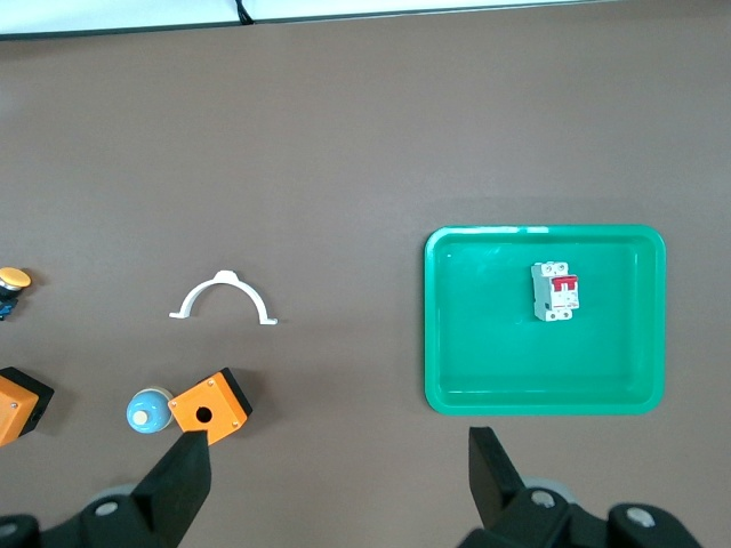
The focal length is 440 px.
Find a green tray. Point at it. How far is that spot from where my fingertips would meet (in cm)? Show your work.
Where the fingertips would meet: pixel (339, 436), depth ≈ 16.4 cm
Green tray: pixel (496, 360), depth ≈ 63.7 cm
Ahead = object depth - fingertip depth = 63.7 - 16.4 = 47.3 cm
Right of the fingertips ≈ 19.5 cm
Down from the fingertips ≈ 6.2 cm
Straight-line distance = √(ahead² + right² + down²) = √(47.3² + 19.5² + 6.2²) = 51.5 cm
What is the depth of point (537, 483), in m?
0.640
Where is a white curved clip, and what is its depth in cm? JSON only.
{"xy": [224, 276], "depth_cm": 62.7}
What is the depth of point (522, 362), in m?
0.636
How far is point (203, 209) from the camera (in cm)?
63.8
